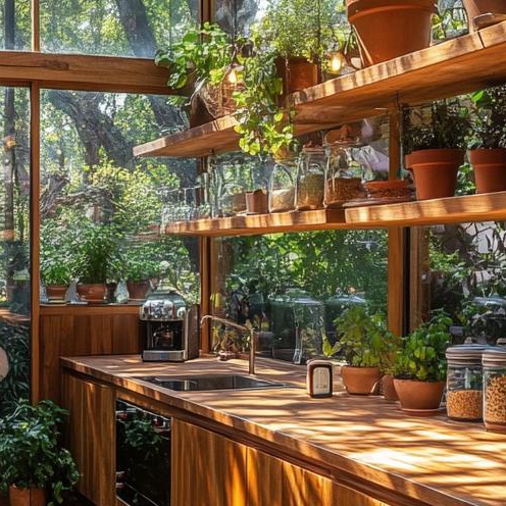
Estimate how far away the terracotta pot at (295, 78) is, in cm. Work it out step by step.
Edge pixels: (277, 74), (320, 74)
True span: about 16.5 cm
Span in pixels = 320 - 277 = 43 px
Focal length: about 1070 px
Distance from the camera = focal length * true span / span in pixels = 1070 * 16.5 / 43 = 410.6 cm
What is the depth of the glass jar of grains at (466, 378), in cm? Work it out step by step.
Edge pixels: (467, 342), (461, 421)
True span: about 24.5 cm
Span in pixels = sqrt((467 - 461)^2 + (421 - 342)^2) = 79 px
Distance from the camera = focal length * true span / span in pixels = 1070 * 24.5 / 79 = 331.8 cm
